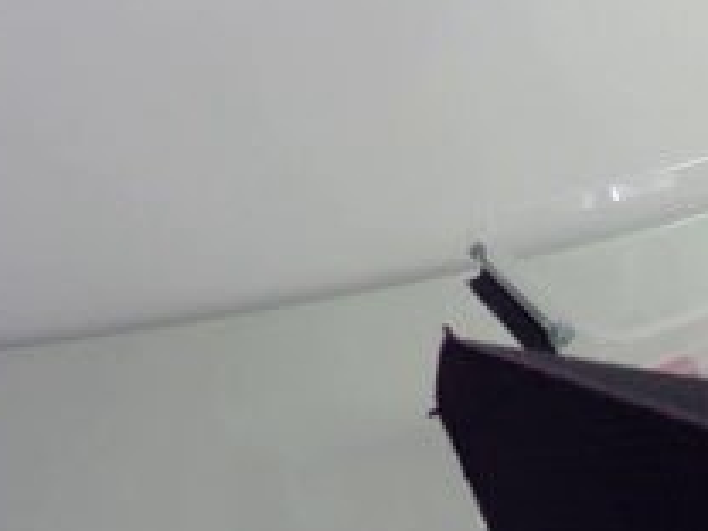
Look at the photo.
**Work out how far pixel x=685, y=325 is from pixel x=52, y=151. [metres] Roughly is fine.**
About 0.61 m.

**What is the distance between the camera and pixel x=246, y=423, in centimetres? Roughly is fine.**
It's roughly 63 cm from the lens.

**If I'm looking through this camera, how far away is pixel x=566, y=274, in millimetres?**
Pixel x=566, y=274 sits about 521 mm away.

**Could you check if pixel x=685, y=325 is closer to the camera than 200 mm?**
Nope

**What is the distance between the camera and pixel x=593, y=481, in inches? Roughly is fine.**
I'd estimate 3 in.

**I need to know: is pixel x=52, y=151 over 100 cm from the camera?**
Nope

